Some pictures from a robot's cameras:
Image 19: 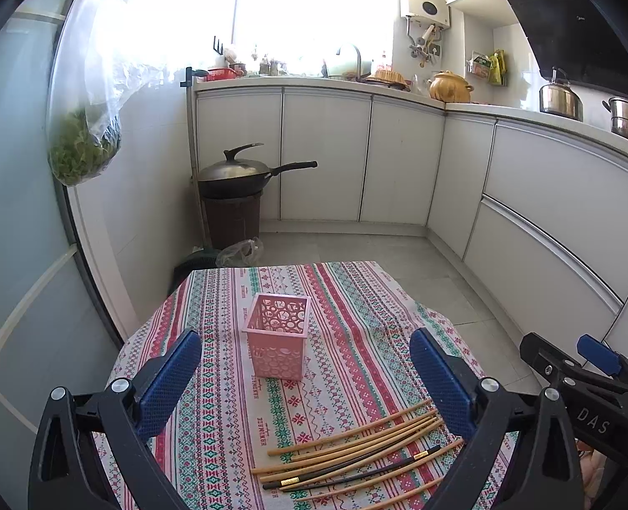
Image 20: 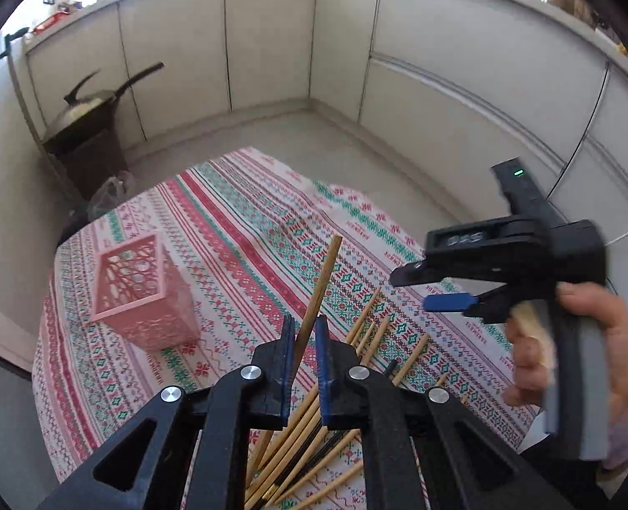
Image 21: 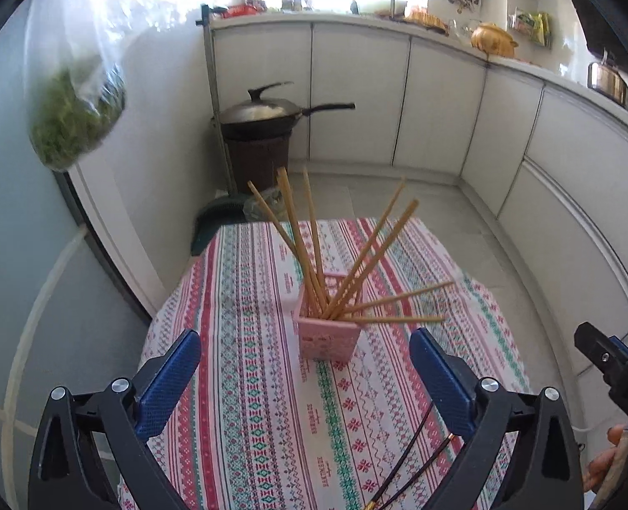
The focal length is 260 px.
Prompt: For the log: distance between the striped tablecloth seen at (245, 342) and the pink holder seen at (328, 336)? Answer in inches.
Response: Roughly 5 in.

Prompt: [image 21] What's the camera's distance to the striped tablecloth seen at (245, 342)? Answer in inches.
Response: Depth: 13 in.

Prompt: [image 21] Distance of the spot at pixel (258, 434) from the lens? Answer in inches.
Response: 10 in.

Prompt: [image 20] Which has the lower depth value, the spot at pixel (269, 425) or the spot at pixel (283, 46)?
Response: the spot at pixel (269, 425)

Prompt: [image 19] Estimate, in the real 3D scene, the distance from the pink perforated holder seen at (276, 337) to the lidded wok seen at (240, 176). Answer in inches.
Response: Around 28 in, point to point.

